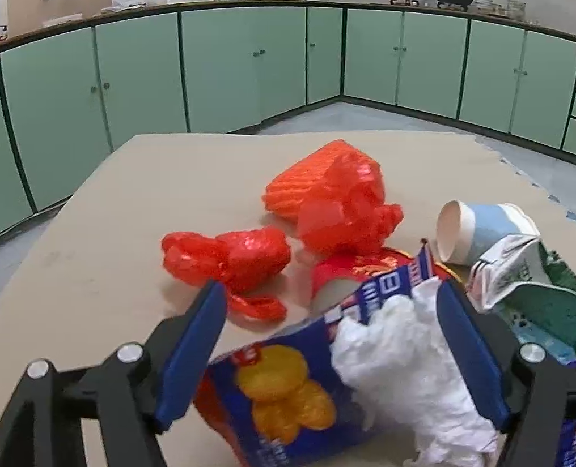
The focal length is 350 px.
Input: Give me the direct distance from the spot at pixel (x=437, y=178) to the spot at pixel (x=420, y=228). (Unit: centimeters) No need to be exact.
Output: 11 centimeters.
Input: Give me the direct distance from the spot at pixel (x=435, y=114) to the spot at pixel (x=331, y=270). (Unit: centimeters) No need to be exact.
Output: 229 centimeters.
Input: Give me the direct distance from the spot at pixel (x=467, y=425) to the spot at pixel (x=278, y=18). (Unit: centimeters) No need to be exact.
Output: 214 centimeters.
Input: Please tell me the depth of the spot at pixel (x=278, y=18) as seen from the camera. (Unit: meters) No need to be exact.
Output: 1.78 meters.
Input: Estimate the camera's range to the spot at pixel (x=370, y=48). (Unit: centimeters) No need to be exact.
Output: 220 centimeters.
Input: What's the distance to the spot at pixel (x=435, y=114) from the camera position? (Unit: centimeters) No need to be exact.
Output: 212 centimeters.
